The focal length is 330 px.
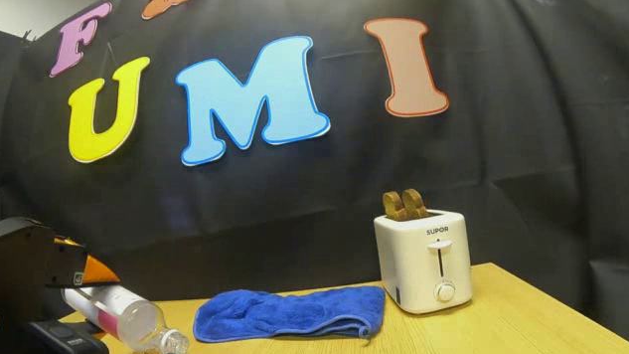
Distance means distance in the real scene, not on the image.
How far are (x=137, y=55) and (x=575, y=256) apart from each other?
4.124 ft

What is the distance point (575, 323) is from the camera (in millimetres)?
247

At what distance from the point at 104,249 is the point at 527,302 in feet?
3.211

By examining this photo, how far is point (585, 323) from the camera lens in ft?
0.782

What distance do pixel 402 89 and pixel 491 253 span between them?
463 mm

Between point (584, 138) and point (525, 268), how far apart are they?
0.350 m

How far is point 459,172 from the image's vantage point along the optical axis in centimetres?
65.2

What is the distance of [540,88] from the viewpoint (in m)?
0.552

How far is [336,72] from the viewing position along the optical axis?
0.700 metres

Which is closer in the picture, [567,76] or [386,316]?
[386,316]

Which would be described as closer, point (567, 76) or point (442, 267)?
point (442, 267)

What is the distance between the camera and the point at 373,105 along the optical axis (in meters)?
0.682

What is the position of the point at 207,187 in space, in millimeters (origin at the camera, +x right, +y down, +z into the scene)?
(-247, 20, 703)

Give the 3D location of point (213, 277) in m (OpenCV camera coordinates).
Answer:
(-0.246, 0.262, 0.690)

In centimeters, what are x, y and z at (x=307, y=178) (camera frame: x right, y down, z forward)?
(-1.5, 0.3, 67.9)

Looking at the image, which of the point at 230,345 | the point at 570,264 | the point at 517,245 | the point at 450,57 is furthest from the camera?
the point at 450,57

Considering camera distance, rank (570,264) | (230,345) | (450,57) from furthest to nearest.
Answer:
1. (450,57)
2. (570,264)
3. (230,345)

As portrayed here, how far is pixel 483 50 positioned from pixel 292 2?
51.0cm

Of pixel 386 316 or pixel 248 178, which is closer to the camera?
pixel 386 316

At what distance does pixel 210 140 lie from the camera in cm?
71.1

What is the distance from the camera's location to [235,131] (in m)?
0.705

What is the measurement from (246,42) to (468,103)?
1.860ft

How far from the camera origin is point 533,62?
22.07 inches
